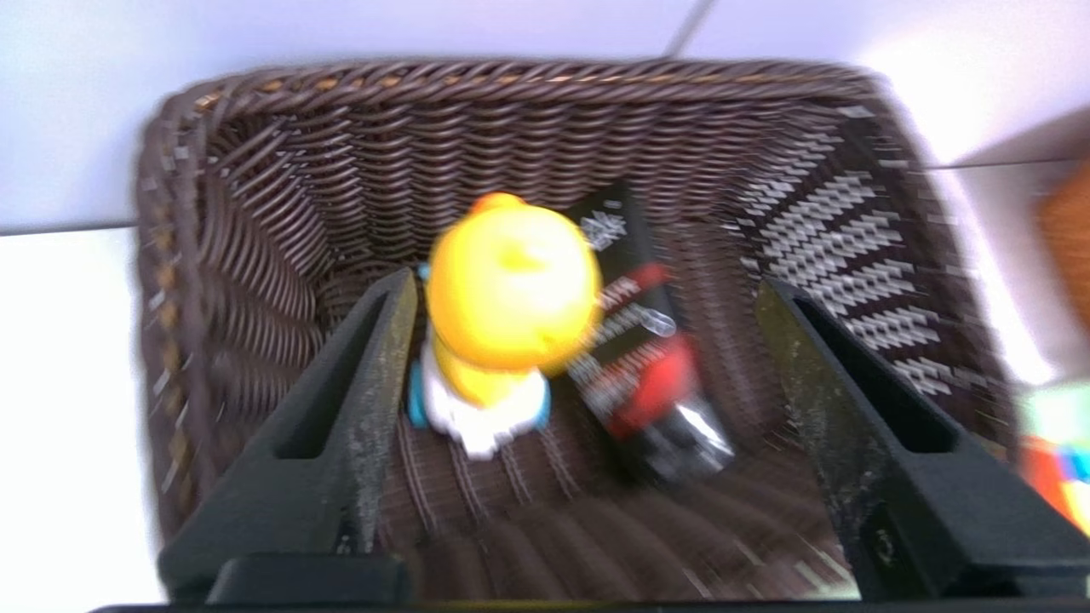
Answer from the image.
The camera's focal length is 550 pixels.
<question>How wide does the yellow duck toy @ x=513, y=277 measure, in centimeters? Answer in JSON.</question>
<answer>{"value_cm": 4.6}</answer>
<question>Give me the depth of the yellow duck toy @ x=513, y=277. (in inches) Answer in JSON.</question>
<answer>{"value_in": 5.7}</answer>
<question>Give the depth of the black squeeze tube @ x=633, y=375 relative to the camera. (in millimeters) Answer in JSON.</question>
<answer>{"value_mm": 227}</answer>
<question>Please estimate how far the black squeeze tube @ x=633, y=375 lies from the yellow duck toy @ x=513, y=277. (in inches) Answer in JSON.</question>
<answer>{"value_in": 4.0}</answer>
